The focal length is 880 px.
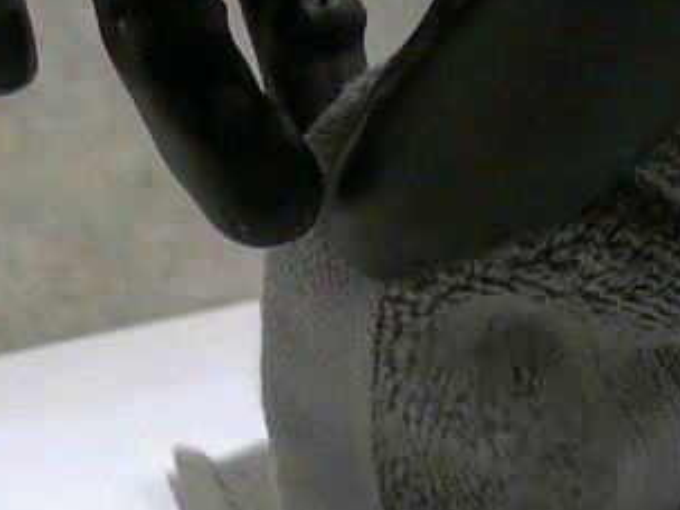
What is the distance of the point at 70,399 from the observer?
46.9 cm

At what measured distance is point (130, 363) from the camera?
1.737 feet

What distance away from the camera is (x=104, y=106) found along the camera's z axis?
0.588m

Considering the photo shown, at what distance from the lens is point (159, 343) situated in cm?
57.0

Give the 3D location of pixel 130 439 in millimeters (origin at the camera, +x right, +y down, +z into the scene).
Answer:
(-99, 87, 402)

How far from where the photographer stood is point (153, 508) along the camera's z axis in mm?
336

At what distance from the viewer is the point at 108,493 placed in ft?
1.154

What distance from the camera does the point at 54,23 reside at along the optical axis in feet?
1.866

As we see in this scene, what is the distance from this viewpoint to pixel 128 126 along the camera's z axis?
1.957ft

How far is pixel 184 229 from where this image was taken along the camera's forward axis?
62.4cm
